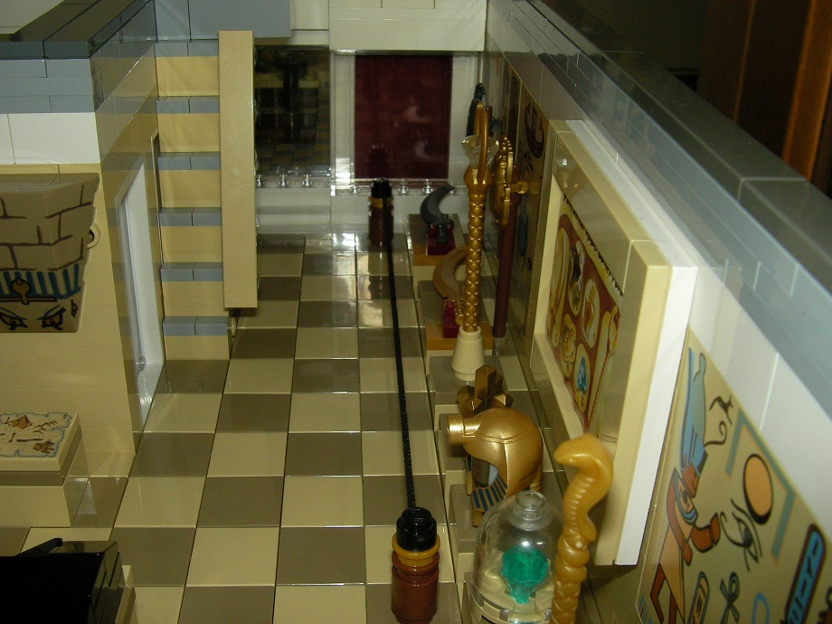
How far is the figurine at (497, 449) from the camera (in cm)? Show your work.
Opposite edges: (477, 414), (477, 526)
True span ≈ 2.0 cm
Span in the image = 526 - 414 = 112 px
Focal length ≈ 910 px
Depth = focal length * true span / span in the image = 910 * 2.0 / 112 = 16.2 cm
